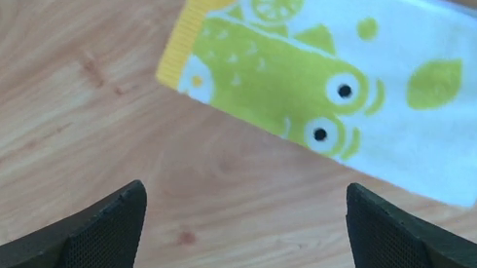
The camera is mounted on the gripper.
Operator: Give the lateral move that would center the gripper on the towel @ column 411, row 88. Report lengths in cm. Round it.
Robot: right 11
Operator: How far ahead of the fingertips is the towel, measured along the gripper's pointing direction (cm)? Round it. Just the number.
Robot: 11
